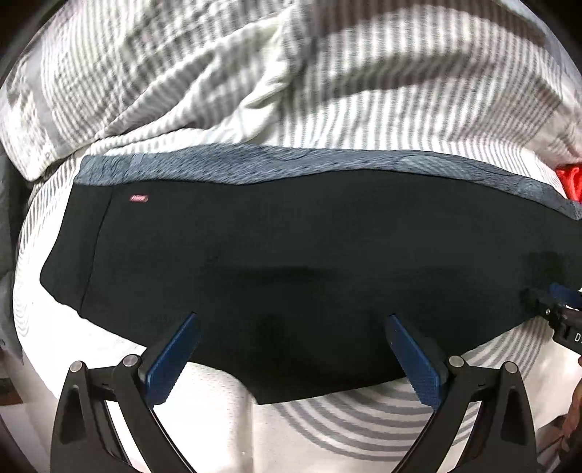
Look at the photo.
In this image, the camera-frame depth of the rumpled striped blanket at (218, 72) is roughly 19.2 centimeters.
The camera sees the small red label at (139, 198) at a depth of 18.5 centimeters.
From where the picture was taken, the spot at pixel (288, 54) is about 17.4 centimeters away.
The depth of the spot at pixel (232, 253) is 16.4 centimeters.
